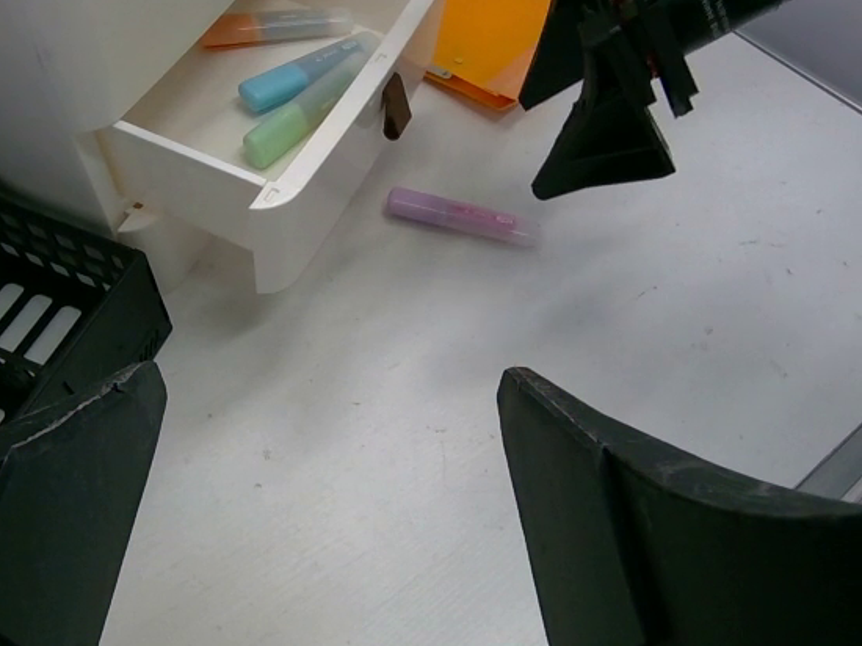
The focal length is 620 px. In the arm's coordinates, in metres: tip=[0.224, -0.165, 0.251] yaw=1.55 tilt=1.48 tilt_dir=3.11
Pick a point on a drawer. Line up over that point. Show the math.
Drawer: at (176, 159)
Going straight down, the gripper lands at: (311, 576)
Error right in the picture: about -0.078 m
Error up in the picture: about 0.168 m
Picture right, in the arm's axes = (cos(yaw), sin(yaw)) = (cos(1.55), sin(1.55)) = (0.021, 1.000)
Picture up, in the arm's axes = (-sin(yaw), cos(yaw)) = (-1.000, 0.021)
Move = error right * picture right + error up * picture up = -0.078 * (0.021, 1.000) + 0.168 * (-1.000, 0.021) = (-0.170, -0.074) m
Goal = tip + move = (0.224, -0.165) + (-0.170, -0.074) = (0.054, -0.239) m
Distance to move = sqrt((-0.170)^2 + (-0.074)^2) = 0.185 m
Lined up before moving (within 0.02 m)? 0.185 >= 0.02, so no
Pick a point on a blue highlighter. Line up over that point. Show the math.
Blue highlighter: at (273, 88)
Going straight down, the gripper lands at: (311, 576)
Error right in the picture: about -0.038 m
Error up in the picture: about 0.278 m
Picture right, in the arm's axes = (cos(yaw), sin(yaw)) = (cos(1.55), sin(1.55)) = (0.021, 1.000)
Picture up, in the arm's axes = (-sin(yaw), cos(yaw)) = (-1.000, 0.021)
Move = error right * picture right + error up * picture up = -0.038 * (0.021, 1.000) + 0.278 * (-1.000, 0.021) = (-0.279, -0.032) m
Goal = tip + move = (0.224, -0.165) + (-0.279, -0.032) = (-0.055, -0.197) m
Distance to move = sqrt((-0.279)^2 + (-0.032)^2) = 0.281 m
Lined up before moving (within 0.02 m)? 0.281 >= 0.02, so no
